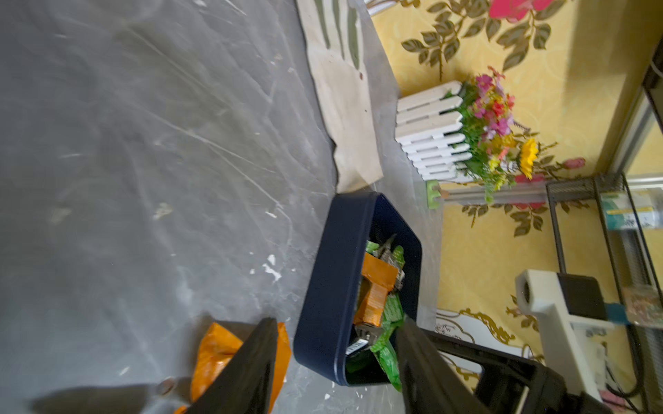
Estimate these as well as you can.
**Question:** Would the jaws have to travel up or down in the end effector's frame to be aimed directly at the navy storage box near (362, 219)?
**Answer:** down

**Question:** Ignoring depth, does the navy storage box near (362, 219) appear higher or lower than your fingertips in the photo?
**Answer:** higher

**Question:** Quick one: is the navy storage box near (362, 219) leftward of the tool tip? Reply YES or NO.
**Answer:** NO

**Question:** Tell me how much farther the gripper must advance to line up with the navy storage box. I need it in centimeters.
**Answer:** 15.0 centimeters

